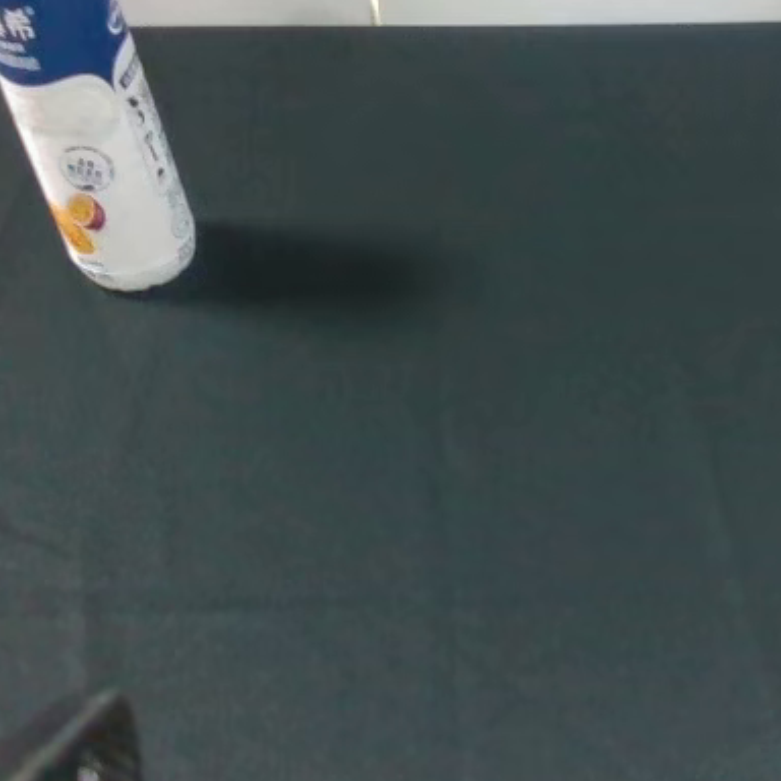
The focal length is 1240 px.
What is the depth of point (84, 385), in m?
0.480
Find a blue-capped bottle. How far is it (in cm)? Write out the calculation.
Pixel: (76, 123)
Endpoints: (15, 121), (143, 75)
Apparent span = √((143 − 15)² + (121 − 75)²) = 136 px
Actual span ≈ 4.8 cm
Distance from the camera = focal length × actual span / apparent span = 1240 × 4.8 / 136 = 43.8 cm
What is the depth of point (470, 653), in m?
0.406
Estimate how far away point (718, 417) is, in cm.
47.5
